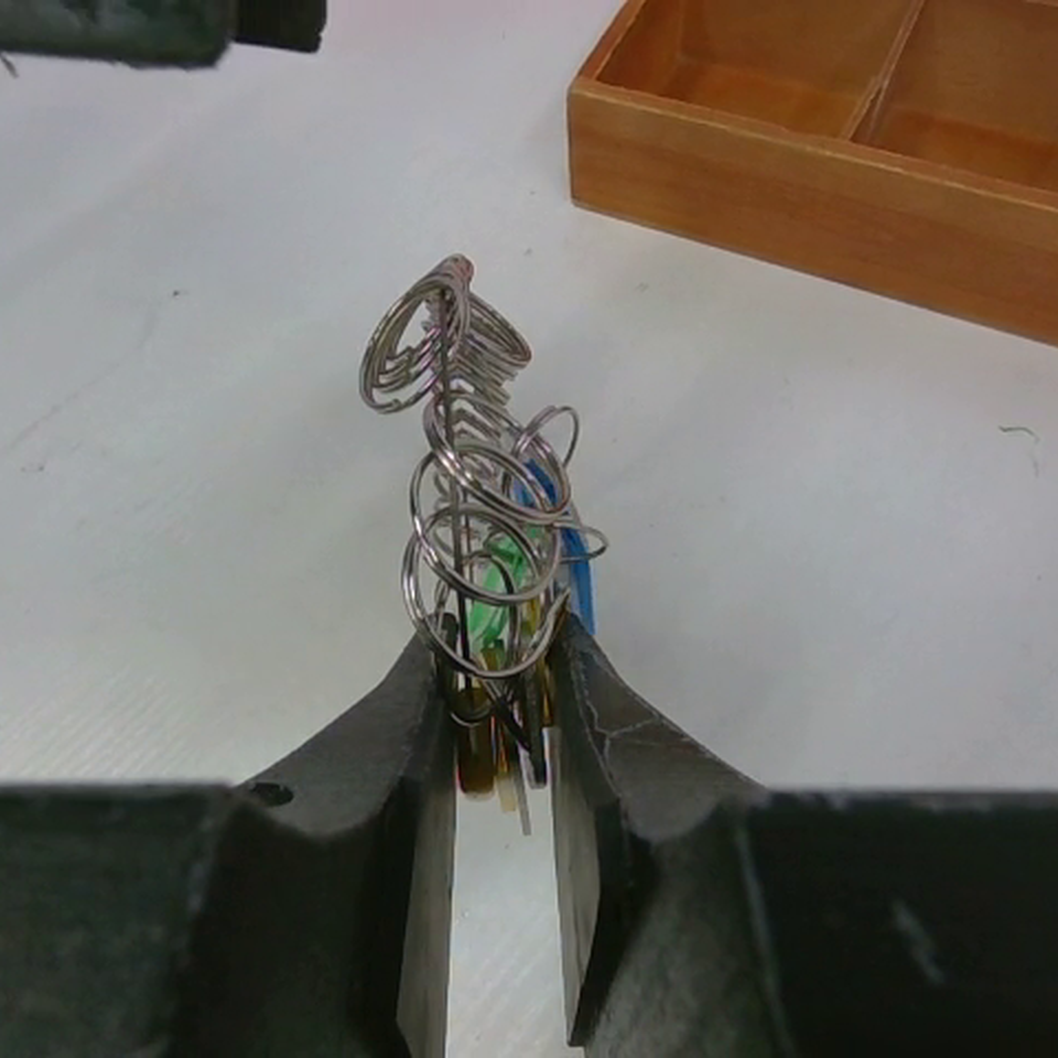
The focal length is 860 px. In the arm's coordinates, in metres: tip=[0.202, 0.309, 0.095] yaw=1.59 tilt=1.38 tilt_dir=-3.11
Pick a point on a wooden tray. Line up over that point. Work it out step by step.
Wooden tray: at (999, 144)
Where the gripper would land: (507, 629)
Offset right in the picture ≈ 0.169 m
Offset up in the picture ≈ 0.208 m
Picture right, in the arm's axes = (cos(yaw), sin(yaw)) = (cos(1.59), sin(1.59)) = (-0.019, 1.000)
Picture up, in the arm's axes = (-sin(yaw), cos(yaw)) = (-1.000, -0.019)
Move = offset right × picture right + offset up × picture up = 0.169 × (-0.019, 1.000) + 0.208 × (-1.000, -0.019) = (-0.211, 0.165) m
Target = tip + move = (0.202, 0.309) + (-0.211, 0.165) = (-0.009, 0.474) m
Distance to move = √((-0.211)² + 0.165²) = 0.268 m
Lined up before the move (within 0.02 m)? 0.268 ≥ 0.02, so no
